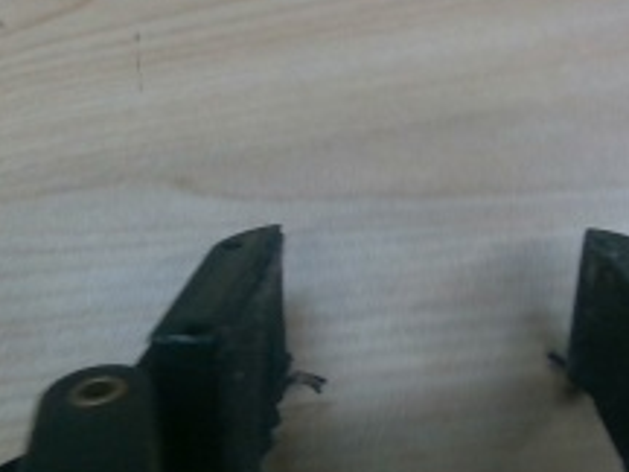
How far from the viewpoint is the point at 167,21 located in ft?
0.461

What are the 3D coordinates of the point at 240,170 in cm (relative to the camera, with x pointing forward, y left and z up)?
(12.4, 1.4, 1.3)

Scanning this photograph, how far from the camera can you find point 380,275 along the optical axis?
11.3cm

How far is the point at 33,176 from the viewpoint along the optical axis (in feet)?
0.419

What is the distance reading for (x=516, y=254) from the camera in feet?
0.367

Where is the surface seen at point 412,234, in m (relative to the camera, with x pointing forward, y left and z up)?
(0.116, -0.018, 0.000)

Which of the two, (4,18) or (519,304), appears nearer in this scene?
(519,304)

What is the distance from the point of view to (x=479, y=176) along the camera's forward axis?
119 millimetres

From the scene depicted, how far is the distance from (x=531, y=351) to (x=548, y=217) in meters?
0.026

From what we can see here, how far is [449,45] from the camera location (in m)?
0.133

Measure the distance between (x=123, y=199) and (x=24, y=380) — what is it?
36mm

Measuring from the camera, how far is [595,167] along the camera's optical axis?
118 mm

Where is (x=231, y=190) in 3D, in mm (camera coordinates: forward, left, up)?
(123, 15, 8)

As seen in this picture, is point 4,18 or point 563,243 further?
point 4,18

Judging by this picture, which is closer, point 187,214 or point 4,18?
point 187,214

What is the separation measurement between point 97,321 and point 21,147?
0.041 meters

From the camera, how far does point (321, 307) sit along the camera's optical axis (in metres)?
0.111

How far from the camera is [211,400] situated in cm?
6.9

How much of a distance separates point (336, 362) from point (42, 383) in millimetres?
50

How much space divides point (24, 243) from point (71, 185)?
1.4 centimetres
